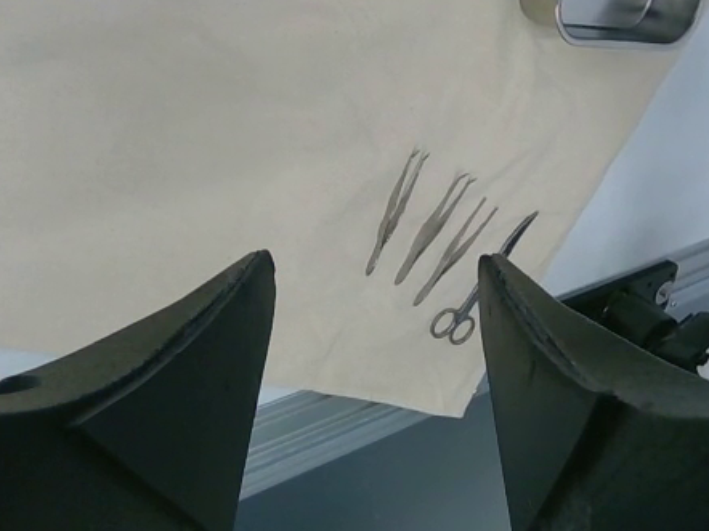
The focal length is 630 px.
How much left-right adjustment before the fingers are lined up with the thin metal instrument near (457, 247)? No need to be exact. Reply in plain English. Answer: Seen from the wrist camera, the thin metal instrument near (457, 247) is offset from the fingertips by 48 millimeters to the right.
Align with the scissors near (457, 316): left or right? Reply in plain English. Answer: To line up with the scissors near (457, 316), the gripper must shift right.
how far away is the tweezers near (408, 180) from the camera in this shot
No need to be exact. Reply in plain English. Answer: The scene depth at the tweezers near (408, 180) is 447 millimeters.
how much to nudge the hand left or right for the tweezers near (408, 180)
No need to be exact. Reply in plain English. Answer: The left-right offset of the tweezers near (408, 180) with respect to the end effector is 8 millimeters to the right.
